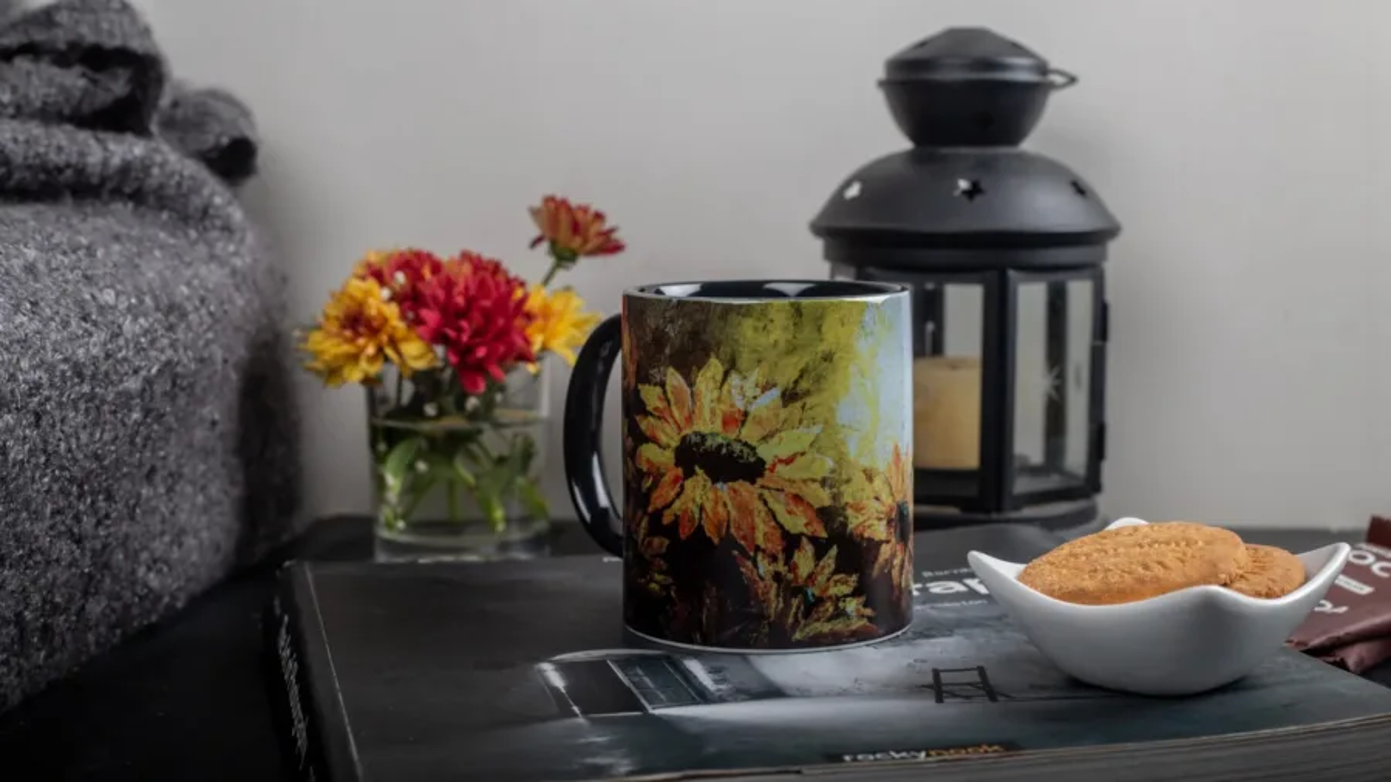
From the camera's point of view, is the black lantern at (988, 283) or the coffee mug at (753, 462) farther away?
the black lantern
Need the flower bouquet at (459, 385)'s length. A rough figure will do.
15 cm
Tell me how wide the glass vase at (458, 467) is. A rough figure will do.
7 cm
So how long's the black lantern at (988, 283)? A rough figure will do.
19 cm
